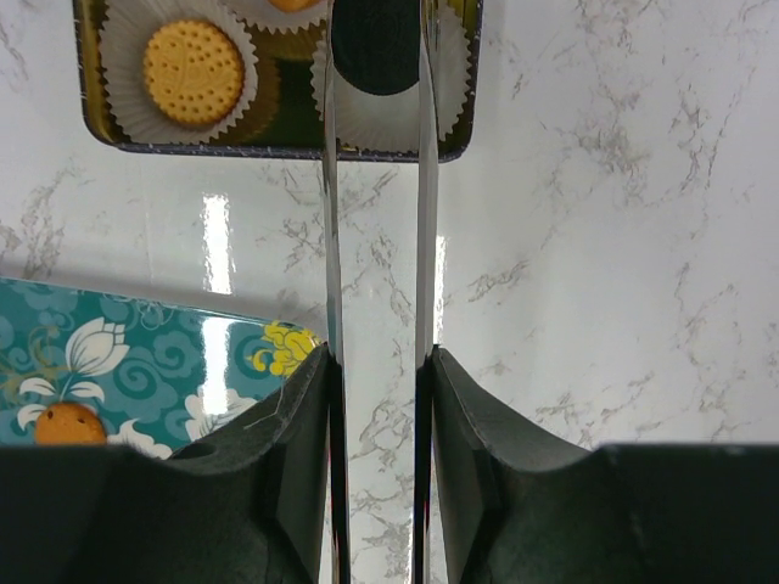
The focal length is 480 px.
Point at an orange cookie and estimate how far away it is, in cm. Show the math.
Pixel: (192, 66)
Opposite edges: (144, 73), (244, 73)
Apparent size = 244 - 144 = 100 px
Physical size ≈ 4.9 cm
Depth = focal length · physical size / apparent size = 480 · 4.9 / 100 = 23.5 cm
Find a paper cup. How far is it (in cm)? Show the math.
Pixel: (134, 21)
Opposite edges: (105, 71), (257, 71)
Apparent size = 257 - 105 = 152 px
Physical size ≈ 6.7 cm
Depth = focal length · physical size / apparent size = 480 · 6.7 / 152 = 21.2 cm
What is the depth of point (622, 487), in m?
0.032
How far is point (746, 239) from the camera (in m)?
0.275
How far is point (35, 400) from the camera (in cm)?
28.8
